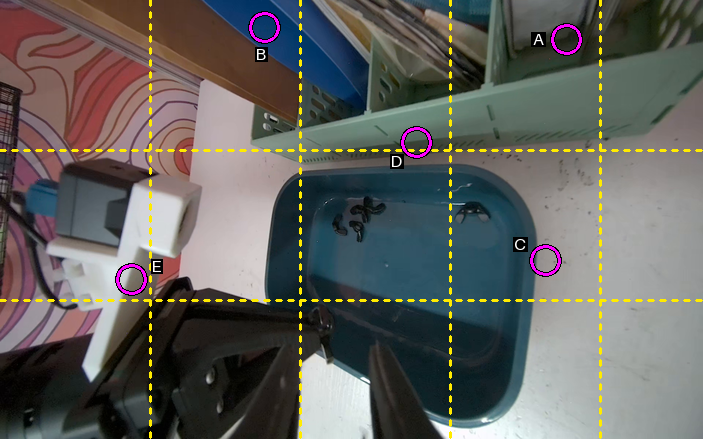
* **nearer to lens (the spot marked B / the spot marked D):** the spot marked B
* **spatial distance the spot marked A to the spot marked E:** 31.9 centimetres
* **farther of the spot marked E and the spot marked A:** the spot marked A
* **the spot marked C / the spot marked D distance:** 13.8 centimetres
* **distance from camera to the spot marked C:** 18.9 centimetres
